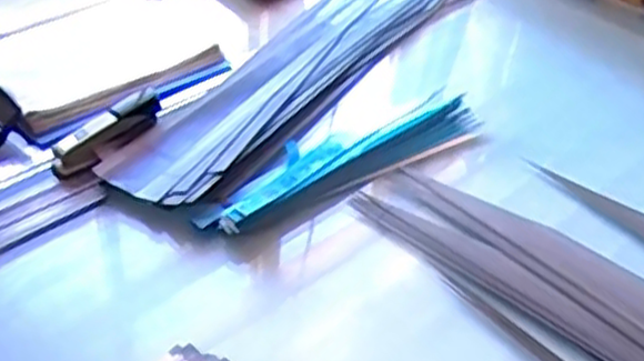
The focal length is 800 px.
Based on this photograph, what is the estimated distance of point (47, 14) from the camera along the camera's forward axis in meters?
1.265

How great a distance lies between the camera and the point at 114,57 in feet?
4.538

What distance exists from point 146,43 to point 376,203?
2.175ft

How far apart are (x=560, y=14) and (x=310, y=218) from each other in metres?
0.796

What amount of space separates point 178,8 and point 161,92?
43.4cm

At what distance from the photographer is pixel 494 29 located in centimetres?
132.1

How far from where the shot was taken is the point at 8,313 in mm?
831

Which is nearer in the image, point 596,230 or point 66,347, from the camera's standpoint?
point 66,347

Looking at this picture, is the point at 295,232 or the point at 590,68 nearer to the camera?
the point at 295,232

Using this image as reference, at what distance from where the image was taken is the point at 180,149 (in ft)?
3.172

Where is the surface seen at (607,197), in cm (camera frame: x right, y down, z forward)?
(37.3, 2.2, 104.3)

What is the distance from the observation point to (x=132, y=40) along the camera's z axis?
139.9cm

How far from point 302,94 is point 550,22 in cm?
55.2

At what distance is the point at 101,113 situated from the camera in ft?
3.294

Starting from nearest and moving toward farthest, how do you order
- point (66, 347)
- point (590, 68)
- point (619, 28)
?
point (66, 347) < point (590, 68) < point (619, 28)

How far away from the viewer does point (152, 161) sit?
0.947 meters

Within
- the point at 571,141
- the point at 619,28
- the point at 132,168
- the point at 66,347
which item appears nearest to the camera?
the point at 66,347

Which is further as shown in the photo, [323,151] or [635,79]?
[635,79]

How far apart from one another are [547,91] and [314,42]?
0.362 meters

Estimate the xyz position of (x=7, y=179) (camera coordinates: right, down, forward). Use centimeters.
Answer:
(-37.3, -0.1, 95.5)

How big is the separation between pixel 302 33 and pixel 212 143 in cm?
35.7

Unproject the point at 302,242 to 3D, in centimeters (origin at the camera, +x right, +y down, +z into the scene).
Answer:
(-2.2, 7.0, 89.8)

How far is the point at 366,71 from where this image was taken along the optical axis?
121.9cm
